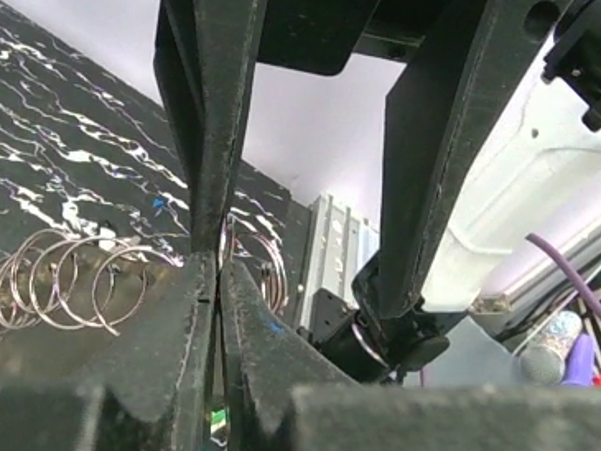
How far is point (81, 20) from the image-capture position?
74.6 centimetres

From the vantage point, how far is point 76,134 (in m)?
0.632

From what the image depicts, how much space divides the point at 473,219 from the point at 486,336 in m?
0.438

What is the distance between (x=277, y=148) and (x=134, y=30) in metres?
0.229

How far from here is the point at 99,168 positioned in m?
0.618

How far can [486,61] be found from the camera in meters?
0.158

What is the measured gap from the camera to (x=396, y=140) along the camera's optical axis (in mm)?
194

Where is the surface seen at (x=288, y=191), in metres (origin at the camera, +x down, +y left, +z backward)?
(-0.043, 0.016, -0.816)

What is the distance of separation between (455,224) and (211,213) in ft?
1.181

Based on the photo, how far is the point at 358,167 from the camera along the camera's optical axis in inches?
33.05

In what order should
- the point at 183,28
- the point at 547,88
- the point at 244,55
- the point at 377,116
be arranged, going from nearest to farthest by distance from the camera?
the point at 244,55, the point at 183,28, the point at 547,88, the point at 377,116

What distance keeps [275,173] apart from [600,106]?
1.600 feet

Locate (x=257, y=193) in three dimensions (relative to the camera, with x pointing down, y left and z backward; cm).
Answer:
(-3.9, 5.2, -77.0)

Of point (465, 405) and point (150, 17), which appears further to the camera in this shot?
point (150, 17)

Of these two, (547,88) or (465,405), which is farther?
(547,88)

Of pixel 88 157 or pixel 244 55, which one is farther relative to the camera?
pixel 88 157

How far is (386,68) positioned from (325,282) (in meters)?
0.256

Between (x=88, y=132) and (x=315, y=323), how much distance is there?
303mm

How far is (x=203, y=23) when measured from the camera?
141mm

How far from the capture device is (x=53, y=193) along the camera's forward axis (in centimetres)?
55.6

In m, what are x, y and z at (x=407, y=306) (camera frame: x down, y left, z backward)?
(0.021, -0.028, -0.176)

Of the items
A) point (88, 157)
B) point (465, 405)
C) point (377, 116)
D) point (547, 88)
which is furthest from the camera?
point (377, 116)

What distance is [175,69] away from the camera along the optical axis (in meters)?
0.185
